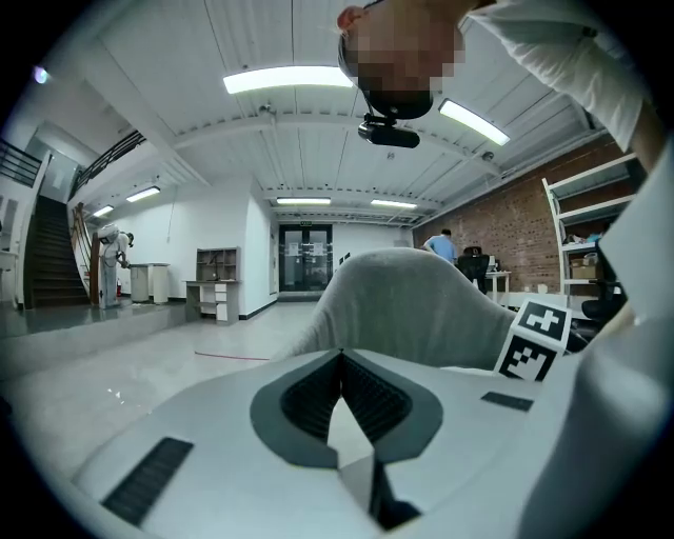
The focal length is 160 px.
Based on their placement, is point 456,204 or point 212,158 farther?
point 456,204

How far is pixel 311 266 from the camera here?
14.190 ft

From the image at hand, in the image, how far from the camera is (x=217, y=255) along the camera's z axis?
2.385 meters

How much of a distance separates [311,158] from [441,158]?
2339 mm

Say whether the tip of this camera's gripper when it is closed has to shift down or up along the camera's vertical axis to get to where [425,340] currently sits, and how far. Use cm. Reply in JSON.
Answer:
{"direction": "down", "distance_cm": 8.8}

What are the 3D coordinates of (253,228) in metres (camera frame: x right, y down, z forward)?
(-1.656, -0.852, 2.882)

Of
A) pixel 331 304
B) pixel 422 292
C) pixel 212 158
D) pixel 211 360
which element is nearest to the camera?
pixel 331 304

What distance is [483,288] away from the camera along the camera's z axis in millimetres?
2057

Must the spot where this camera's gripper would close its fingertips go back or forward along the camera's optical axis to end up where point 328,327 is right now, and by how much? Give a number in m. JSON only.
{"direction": "forward", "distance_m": 0.134}

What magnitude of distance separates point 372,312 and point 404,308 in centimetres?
7.1

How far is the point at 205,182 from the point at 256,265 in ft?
6.422

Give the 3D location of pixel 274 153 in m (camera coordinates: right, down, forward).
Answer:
(-1.038, -1.982, 2.179)

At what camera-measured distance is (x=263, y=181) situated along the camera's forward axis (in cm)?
294.5

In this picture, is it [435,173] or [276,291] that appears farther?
[276,291]

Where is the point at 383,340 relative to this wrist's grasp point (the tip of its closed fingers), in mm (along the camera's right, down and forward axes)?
(82, 78, 172)

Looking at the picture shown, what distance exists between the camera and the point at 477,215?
2738 mm

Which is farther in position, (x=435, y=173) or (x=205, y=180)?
(x=435, y=173)

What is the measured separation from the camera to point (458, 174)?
248.4 cm

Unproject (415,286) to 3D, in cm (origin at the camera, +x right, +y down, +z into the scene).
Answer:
(16.5, 3.2, 31.2)

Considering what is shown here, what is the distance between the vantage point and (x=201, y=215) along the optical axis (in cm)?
240.4

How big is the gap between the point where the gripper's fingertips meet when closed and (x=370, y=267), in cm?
22.4

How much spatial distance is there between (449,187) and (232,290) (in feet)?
16.344

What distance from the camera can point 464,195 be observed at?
2948 millimetres

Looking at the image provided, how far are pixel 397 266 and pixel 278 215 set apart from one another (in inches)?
180.64

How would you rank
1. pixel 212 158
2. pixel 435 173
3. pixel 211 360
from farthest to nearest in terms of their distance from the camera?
pixel 435 173 → pixel 212 158 → pixel 211 360

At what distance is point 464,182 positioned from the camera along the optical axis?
8.886 ft

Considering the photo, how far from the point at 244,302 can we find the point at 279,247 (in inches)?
83.05
